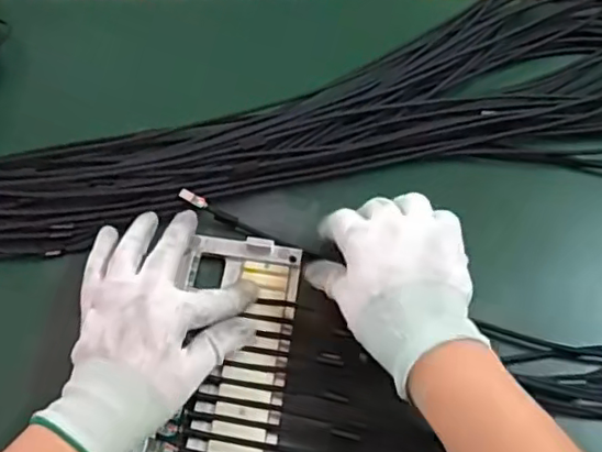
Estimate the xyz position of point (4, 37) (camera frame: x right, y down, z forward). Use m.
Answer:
(-0.292, -0.185, 0.580)

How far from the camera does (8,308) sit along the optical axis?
0.45 metres

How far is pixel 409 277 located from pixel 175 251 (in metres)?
0.16

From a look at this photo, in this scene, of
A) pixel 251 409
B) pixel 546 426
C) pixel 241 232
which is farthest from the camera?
pixel 241 232

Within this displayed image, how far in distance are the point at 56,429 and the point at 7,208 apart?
0.19m

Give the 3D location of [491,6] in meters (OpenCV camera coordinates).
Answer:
(0.183, -0.215, 0.628)

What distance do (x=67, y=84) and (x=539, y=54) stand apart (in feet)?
1.53

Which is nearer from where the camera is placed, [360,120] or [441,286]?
[441,286]

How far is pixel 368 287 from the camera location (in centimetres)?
39.4

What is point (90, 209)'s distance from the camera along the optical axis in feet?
1.60

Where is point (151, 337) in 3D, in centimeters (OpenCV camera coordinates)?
(-9.2, 6.7, 38.3)

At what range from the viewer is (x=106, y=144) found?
0.54 meters

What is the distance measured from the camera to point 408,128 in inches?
21.29

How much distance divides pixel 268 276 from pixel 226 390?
9.0cm

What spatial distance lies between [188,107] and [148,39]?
0.300 ft

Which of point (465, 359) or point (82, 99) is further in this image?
point (82, 99)

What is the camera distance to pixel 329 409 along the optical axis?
42.3 centimetres

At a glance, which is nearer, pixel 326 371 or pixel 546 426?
pixel 546 426

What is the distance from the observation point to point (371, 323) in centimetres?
39.0

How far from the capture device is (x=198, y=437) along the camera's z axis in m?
0.41

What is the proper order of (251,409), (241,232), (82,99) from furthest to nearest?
(82,99) > (241,232) > (251,409)

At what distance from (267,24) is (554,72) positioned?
30.1 cm

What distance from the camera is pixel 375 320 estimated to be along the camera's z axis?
0.39 meters
